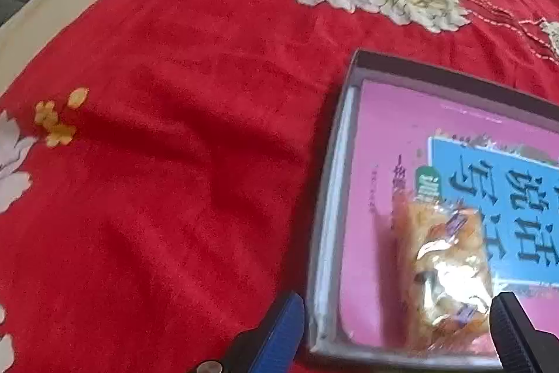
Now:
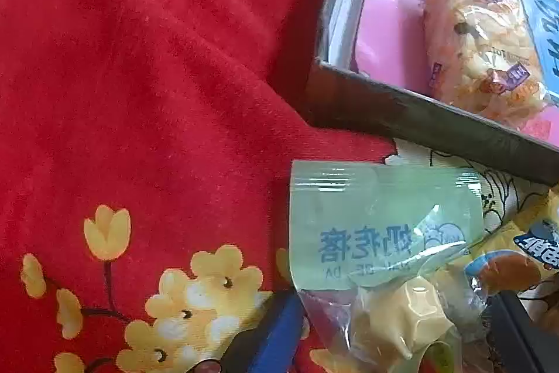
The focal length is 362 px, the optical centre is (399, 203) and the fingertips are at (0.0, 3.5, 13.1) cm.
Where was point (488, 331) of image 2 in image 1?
out of view
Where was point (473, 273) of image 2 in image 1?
out of view
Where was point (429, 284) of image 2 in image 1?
out of view
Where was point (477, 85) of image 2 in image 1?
[433, 332]
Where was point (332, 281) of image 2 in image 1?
out of view
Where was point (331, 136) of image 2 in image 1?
out of view
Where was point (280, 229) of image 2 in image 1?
out of view
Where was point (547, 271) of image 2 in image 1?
out of view
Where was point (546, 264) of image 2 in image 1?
out of view
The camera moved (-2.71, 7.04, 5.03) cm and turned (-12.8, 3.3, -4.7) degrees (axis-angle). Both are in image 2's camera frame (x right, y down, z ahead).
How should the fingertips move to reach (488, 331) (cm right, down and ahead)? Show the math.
In image 1: out of view, so can't triangulate
Depth ≈ 11.7 cm
Right of the camera ≈ 3.1 cm
Down from the camera ≈ 4.4 cm
From the fingertips = (right, down, depth) - fingertips = (3.1, 4.4, 11.7) - (0.0, 3.5, 13.1) = (3.1, 0.9, -1.4) cm
Between the fingers? maybe
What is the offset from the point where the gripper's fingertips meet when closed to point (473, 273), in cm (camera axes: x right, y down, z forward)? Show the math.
In image 1: out of view, so can't triangulate
Depth ≈ 13.3 cm
Right of the camera = (x - centre x) × depth / focal length = (473 - 399) × 13.3 / 362 = 2.7 cm
Down from the camera = (y - centre y) × depth / focal length = (273 - 203) × 13.3 / 362 = 2.6 cm
From the fingertips = (right, down, depth) - fingertips = (2.7, 2.6, 13.3) - (0.0, 3.5, 13.1) = (2.7, -0.9, 0.2) cm
Between the fingers? maybe
